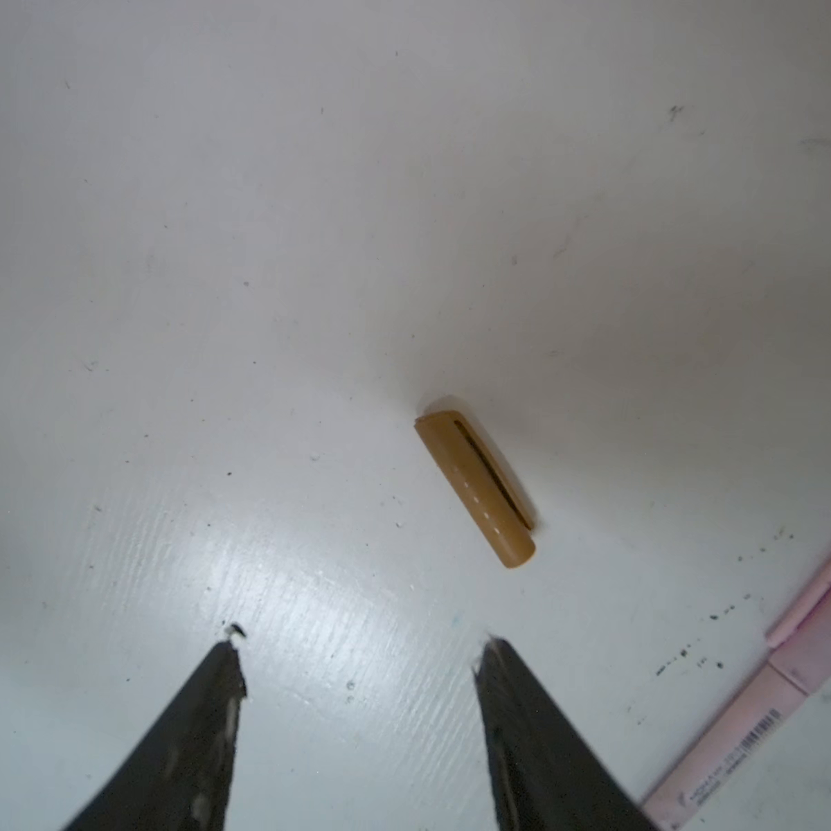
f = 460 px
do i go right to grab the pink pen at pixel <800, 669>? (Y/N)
Y
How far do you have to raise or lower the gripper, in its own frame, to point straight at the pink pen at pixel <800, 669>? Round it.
Go 5cm down.
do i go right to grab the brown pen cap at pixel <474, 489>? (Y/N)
Y
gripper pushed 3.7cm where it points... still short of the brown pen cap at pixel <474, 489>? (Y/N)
Y
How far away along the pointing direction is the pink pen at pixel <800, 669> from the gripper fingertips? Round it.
4cm more.
